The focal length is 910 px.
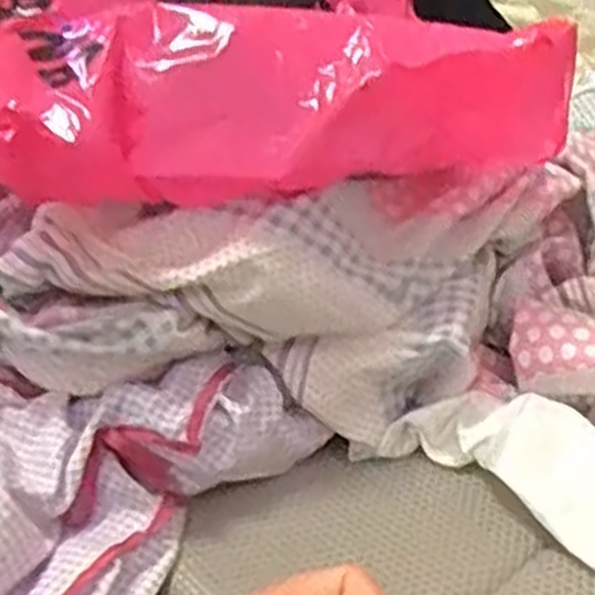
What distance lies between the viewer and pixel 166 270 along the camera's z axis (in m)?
0.50

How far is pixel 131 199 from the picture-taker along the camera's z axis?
1.654ft

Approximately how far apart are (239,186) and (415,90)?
0.11 metres

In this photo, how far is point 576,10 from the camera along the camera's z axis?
2.690 ft

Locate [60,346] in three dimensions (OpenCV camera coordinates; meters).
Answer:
(-0.131, 0.027, 0.519)

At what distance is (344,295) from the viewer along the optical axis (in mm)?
533

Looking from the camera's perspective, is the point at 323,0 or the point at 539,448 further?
the point at 323,0

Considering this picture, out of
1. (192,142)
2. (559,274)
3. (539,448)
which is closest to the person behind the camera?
(192,142)

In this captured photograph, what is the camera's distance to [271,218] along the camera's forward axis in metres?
0.51

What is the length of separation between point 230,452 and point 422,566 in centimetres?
12.8

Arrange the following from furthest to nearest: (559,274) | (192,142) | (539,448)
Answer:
1. (559,274)
2. (539,448)
3. (192,142)

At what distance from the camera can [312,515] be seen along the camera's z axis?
1.786 ft

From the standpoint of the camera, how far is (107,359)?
20.28 inches

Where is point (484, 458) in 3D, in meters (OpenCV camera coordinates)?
(0.114, 0.098, 0.545)

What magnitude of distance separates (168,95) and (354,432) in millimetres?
241

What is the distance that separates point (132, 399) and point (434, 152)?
0.22 meters

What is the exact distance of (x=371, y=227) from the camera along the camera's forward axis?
0.56 meters

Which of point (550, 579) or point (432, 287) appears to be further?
point (432, 287)

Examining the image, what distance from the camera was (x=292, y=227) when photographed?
0.51 meters

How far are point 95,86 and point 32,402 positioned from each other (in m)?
0.20

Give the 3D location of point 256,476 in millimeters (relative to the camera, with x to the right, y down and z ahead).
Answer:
(-25, 110, 559)

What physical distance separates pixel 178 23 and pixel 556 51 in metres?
0.21
